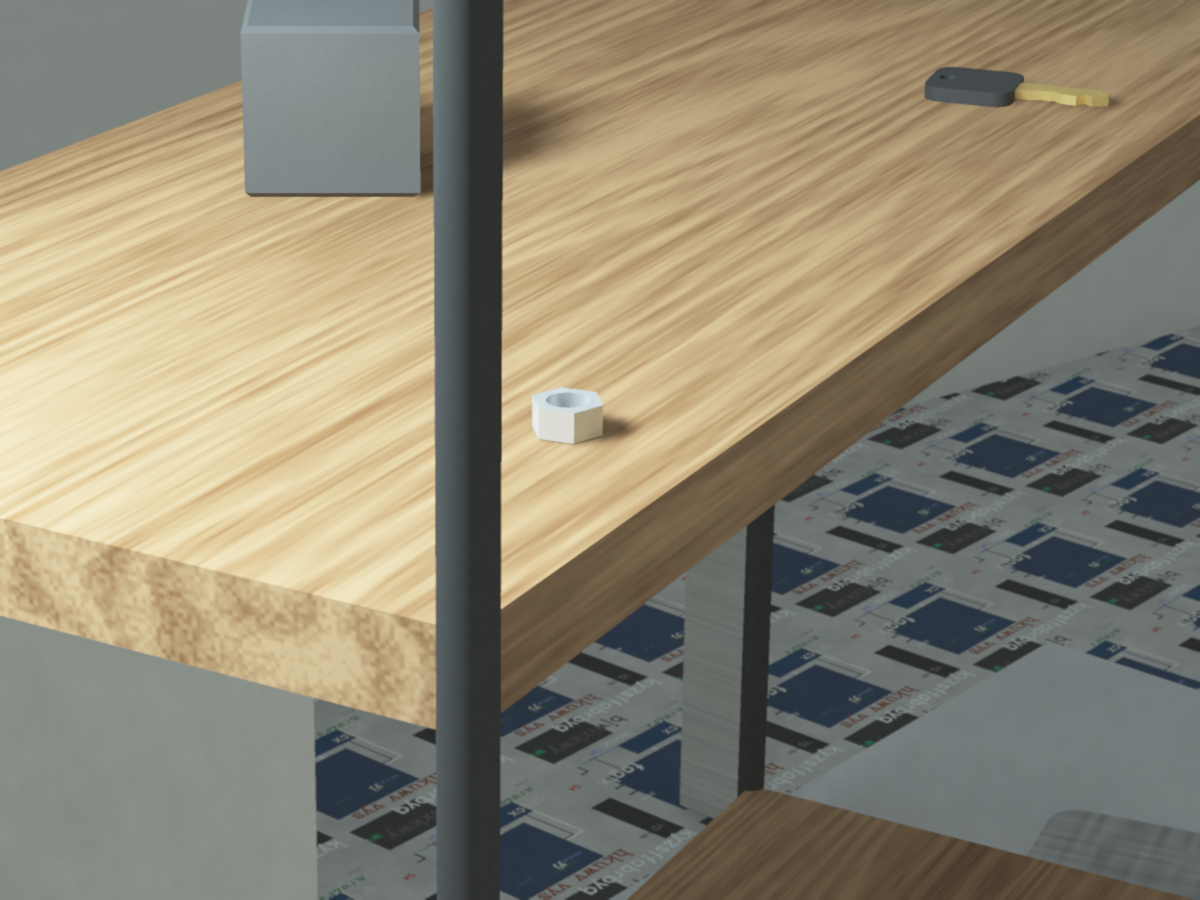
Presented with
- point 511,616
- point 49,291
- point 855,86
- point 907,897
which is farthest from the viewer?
point 907,897

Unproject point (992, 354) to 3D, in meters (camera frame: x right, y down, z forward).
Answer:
(0.507, -0.123, 4.030)

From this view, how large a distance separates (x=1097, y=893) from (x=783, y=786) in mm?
2080

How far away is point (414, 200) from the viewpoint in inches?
22.51

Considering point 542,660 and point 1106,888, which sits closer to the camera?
point 542,660

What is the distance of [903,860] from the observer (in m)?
0.928

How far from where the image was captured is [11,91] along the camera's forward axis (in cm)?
304.5

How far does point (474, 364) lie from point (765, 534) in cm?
56.3

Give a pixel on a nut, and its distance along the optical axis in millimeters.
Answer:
[567,416], 456 millimeters

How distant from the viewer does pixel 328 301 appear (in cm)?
51.7

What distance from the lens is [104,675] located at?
2.197 metres

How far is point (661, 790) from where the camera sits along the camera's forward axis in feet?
9.748

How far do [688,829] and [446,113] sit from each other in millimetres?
2564

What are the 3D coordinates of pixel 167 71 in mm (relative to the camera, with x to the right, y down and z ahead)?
(-437, -382, 3147)

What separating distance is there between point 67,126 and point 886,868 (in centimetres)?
230.0

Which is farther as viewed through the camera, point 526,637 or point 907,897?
point 907,897

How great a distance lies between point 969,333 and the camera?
1.771 ft

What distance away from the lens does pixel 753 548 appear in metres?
0.939
